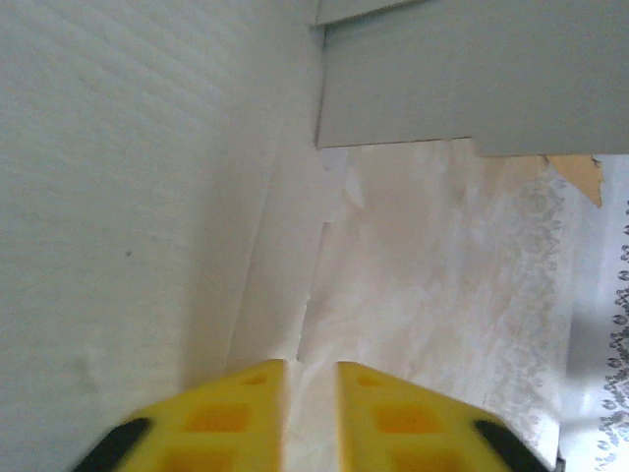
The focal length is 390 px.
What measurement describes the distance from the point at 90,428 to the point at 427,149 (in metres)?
0.139

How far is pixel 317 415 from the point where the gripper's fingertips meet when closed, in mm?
32

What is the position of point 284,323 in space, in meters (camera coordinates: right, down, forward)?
(-0.006, 0.022, 0.104)

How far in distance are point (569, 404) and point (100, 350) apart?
66.3cm

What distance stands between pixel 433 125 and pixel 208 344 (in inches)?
2.76

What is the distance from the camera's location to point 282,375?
0.082 metres

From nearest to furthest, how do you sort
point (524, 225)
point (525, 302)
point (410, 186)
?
point (410, 186), point (524, 225), point (525, 302)

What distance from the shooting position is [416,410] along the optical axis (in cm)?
7.1

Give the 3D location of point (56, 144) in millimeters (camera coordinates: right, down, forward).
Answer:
(-40, -15, 61)

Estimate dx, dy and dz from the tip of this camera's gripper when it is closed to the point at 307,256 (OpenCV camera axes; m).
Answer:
(-0.001, -0.030, 0.014)

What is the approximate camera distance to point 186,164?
7.8 cm

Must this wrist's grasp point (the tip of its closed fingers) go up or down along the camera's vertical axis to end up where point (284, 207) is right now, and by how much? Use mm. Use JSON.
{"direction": "up", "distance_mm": 42}

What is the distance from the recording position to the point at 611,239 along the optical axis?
504mm

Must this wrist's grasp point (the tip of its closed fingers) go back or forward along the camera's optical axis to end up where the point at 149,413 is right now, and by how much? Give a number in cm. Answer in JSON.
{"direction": "back", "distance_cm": 2.8}

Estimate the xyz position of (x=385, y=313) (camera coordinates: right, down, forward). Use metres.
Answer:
(0.029, 0.027, 0.143)

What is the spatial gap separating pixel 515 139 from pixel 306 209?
5.3 centimetres

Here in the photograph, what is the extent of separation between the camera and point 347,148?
4.58 inches

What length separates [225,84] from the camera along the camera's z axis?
0.083m

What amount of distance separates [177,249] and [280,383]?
0.035 meters

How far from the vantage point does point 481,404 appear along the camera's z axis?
0.240 m

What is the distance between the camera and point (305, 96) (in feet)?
0.331

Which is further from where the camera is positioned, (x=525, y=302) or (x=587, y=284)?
(x=587, y=284)

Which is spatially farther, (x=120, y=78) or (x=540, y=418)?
(x=540, y=418)

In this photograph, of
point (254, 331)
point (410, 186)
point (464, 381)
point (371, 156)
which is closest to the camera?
point (254, 331)

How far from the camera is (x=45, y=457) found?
65 mm

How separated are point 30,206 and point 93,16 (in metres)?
0.033

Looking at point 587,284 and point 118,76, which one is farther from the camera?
point 587,284
